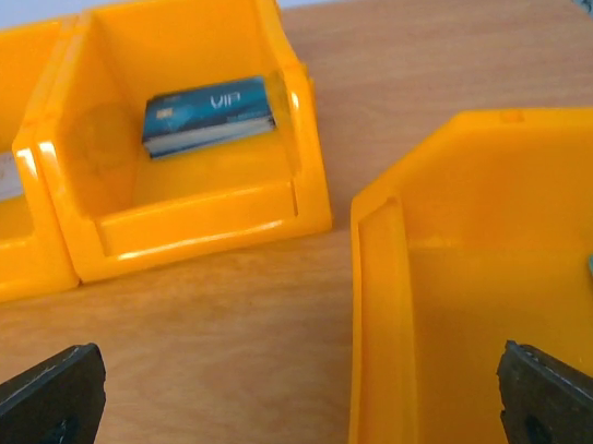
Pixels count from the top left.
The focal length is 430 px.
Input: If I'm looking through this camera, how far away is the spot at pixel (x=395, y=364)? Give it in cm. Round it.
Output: 14 cm
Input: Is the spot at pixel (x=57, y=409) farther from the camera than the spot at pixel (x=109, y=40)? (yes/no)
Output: No
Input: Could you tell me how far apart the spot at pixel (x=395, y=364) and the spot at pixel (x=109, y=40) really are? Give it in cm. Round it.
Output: 26 cm
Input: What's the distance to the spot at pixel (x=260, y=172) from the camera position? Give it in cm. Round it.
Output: 26 cm
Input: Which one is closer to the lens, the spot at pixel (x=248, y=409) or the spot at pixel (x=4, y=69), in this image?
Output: The spot at pixel (x=248, y=409)
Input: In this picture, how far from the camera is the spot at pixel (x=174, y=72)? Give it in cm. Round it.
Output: 30 cm
